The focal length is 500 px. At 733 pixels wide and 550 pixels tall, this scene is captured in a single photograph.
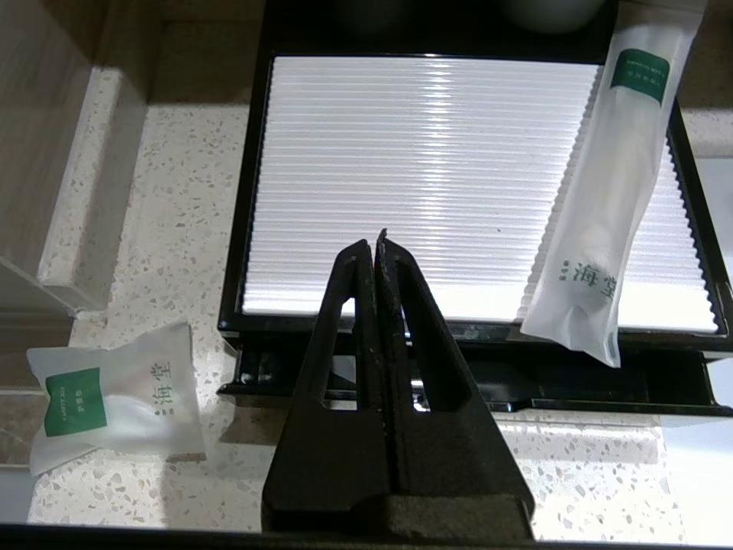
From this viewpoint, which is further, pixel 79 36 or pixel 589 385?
pixel 79 36

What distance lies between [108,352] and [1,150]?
4.01 inches

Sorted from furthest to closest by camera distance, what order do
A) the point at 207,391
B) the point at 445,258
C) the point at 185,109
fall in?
the point at 185,109 → the point at 207,391 → the point at 445,258

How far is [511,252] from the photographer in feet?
0.726

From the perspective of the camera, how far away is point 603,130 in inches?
9.43

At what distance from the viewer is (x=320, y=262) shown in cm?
21.7

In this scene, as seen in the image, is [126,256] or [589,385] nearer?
[589,385]

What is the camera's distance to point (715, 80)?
35.8 centimetres

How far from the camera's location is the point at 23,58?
0.217m

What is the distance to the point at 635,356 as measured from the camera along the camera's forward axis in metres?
0.224

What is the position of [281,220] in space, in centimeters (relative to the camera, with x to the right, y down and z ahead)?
(-3.9, -2.5, 22.5)

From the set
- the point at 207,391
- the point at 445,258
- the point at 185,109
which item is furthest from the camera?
the point at 185,109

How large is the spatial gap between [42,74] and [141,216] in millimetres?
92

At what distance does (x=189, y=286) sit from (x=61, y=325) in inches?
2.97

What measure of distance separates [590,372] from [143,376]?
20.6 centimetres

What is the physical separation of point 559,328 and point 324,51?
0.610 feet

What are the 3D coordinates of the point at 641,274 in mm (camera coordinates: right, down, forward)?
(119, 0, 223)

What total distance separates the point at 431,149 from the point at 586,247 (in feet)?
0.279

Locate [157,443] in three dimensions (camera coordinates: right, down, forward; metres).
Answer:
(-0.101, 0.081, 0.231)

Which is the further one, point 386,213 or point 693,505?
point 693,505

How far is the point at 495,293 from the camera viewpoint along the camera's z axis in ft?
0.698

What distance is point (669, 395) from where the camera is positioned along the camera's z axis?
0.749 feet

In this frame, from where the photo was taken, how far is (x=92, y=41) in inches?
11.17
